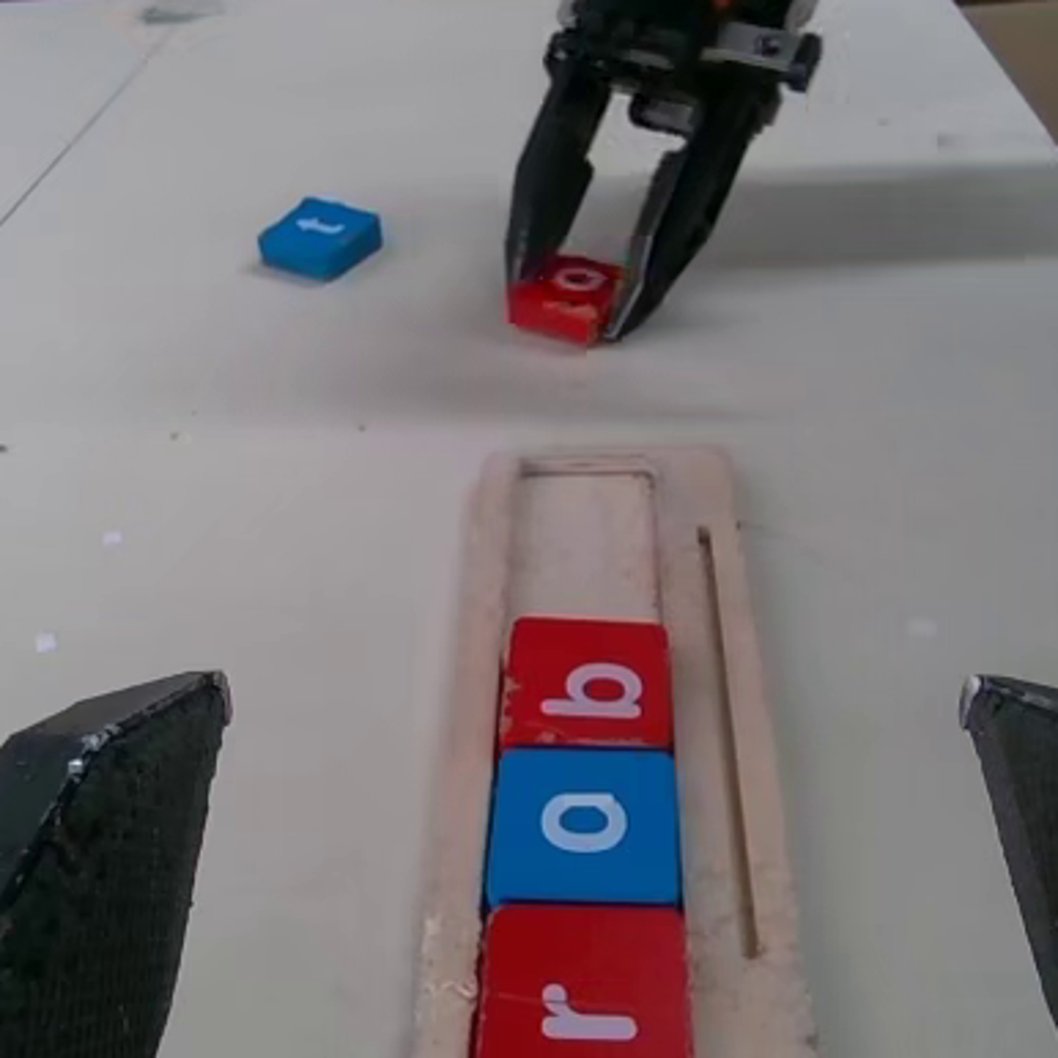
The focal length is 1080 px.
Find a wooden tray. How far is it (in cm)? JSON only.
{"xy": [574, 533], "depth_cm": 24.9}
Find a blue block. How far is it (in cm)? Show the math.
Position in the image: (587, 829)
Edge pixels: (491, 827), (678, 827)
Apparent size = 678 - 491 = 187 px
Real size ≈ 3.2 cm
Depth = focal length * real size / apparent size = 1080 * 3.2 / 187 = 18.5 cm
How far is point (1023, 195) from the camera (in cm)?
36.9
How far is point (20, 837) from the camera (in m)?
0.067
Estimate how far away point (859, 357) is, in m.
0.299
